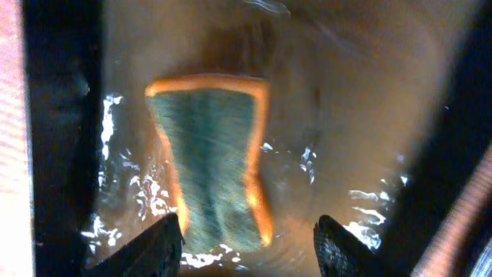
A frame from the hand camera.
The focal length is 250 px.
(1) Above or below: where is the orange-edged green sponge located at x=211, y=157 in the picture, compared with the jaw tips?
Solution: above
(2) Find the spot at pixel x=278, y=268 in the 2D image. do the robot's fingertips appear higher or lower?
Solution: higher
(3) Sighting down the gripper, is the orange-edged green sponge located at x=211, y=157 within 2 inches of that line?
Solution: yes
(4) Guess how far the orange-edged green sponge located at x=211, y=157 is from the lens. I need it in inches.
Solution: 4.6 inches
